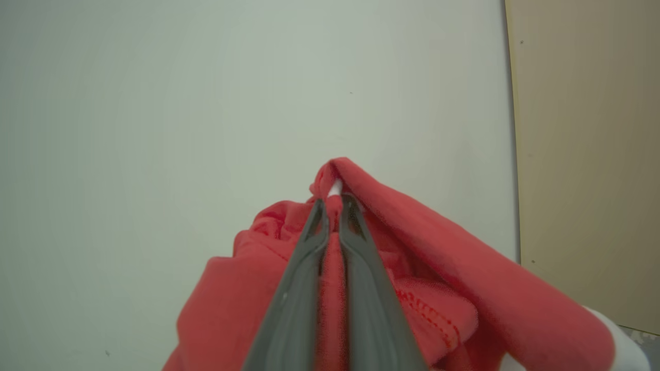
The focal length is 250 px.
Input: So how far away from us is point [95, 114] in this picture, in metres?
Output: Estimated at 0.341 m.
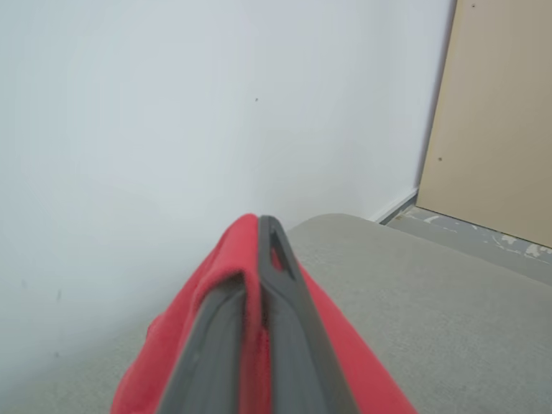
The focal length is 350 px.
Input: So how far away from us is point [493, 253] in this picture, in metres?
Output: Estimated at 1.174 m.
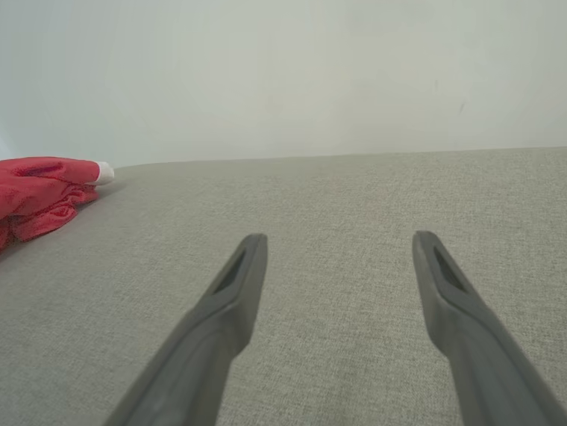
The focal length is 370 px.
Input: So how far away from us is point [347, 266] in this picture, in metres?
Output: Estimated at 0.235 m.
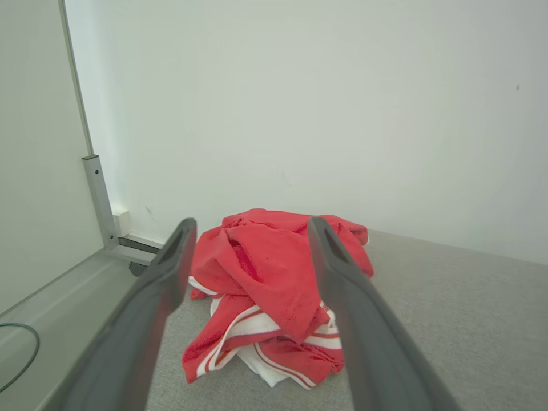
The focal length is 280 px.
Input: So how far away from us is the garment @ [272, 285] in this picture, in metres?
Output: Estimated at 0.211 m.
